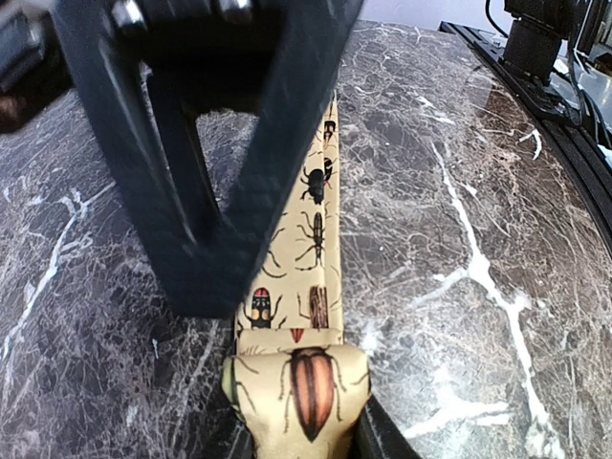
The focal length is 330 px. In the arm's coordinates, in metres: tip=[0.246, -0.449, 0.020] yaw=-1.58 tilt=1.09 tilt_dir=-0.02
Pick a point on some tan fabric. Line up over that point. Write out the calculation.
Tan fabric: at (296, 382)
Where the gripper would land: (305, 404)
Offset right in the image ~ -0.003 m
Offset up in the image ~ 0.001 m
Image right, in the arm's axes = (cos(yaw), sin(yaw)) = (cos(-1.58), sin(-1.58)) = (-0.009, -1.000)
Image up, in the arm's axes = (-sin(yaw), cos(yaw)) = (1.000, -0.009)
Move = offset right * image right + offset up * image up = -0.003 * (-0.009, -1.000) + 0.001 * (1.000, -0.009) = (0.001, 0.003) m
New position = tip + move = (0.246, -0.449) + (0.001, 0.003) = (0.247, -0.446) m
Length of the move = sqrt(0.001**2 + 0.003**2) = 0.003 m
Already lined up (within 0.02 m)? 0.003 < 0.02, so yes
